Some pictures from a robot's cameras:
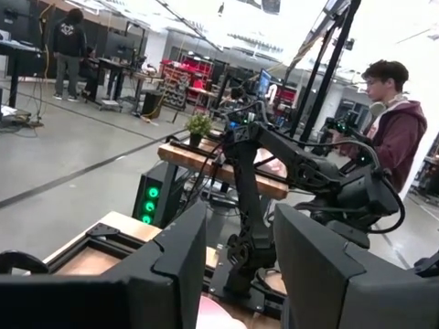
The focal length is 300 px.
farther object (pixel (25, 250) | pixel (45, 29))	pixel (45, 29)
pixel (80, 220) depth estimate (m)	2.28
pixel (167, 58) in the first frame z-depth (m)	5.78
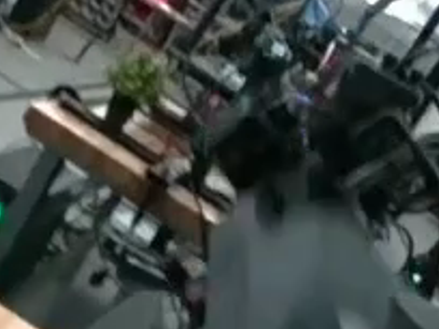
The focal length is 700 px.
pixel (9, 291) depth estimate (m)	2.21
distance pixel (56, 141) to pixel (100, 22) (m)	4.32
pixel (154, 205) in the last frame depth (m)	1.59
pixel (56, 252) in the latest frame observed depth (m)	2.42
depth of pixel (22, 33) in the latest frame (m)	5.87
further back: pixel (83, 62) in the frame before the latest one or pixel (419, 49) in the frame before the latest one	pixel (83, 62) in the frame before the latest one
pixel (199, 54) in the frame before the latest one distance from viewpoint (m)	5.65
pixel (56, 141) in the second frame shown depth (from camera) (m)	1.63
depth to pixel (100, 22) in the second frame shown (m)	5.76
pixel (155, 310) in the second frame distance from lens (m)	0.10
